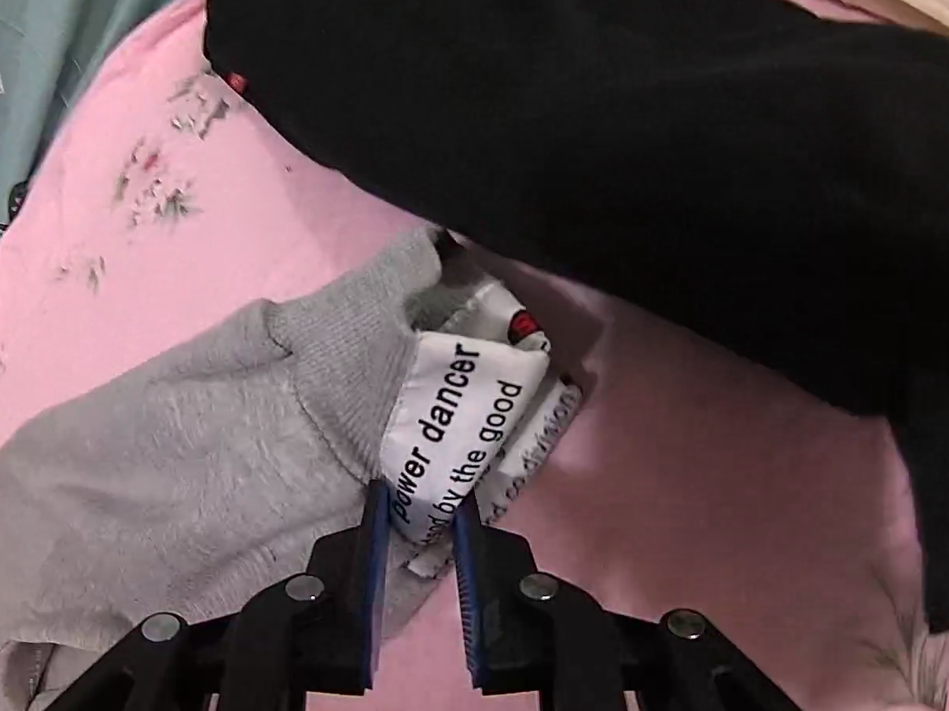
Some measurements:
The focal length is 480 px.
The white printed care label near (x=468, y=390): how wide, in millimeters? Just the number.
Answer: 27
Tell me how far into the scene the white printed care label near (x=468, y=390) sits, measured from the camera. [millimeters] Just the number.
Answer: 111
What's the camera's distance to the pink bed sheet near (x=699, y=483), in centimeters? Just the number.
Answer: 10.5
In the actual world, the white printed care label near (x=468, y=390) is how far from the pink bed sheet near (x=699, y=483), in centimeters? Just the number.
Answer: 6.4
